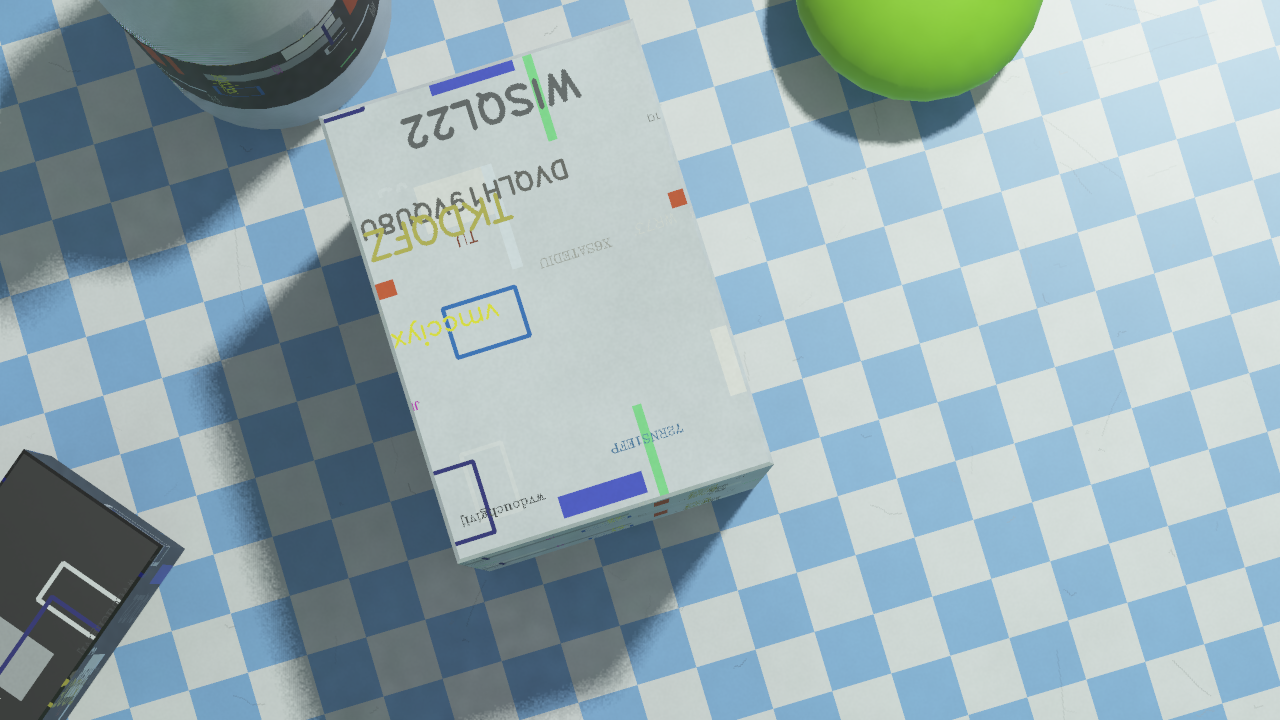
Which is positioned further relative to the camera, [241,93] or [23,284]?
[23,284]

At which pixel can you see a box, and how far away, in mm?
(548, 298), 809 mm

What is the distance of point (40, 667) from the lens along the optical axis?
0.92 metres

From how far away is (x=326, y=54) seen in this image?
897 millimetres

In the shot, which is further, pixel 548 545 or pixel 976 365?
pixel 976 365

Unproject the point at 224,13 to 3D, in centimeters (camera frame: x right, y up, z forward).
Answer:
(-8.6, 7.2, 82.1)

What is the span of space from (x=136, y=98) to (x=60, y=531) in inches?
4.60

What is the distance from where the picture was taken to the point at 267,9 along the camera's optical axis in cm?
82.6

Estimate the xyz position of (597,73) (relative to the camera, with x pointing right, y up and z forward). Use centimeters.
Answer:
(-0.9, 5.9, 81.2)

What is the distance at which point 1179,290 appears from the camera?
969 millimetres

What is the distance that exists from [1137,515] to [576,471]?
0.21 m

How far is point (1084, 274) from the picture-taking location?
96.9 centimetres

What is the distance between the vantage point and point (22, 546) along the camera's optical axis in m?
0.92

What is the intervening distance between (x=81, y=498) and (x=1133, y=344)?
0.847ft

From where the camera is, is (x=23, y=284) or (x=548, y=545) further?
(x=23, y=284)

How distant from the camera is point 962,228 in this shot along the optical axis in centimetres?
97.0

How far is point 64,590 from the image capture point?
3.021ft

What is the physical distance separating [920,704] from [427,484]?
0.432 feet
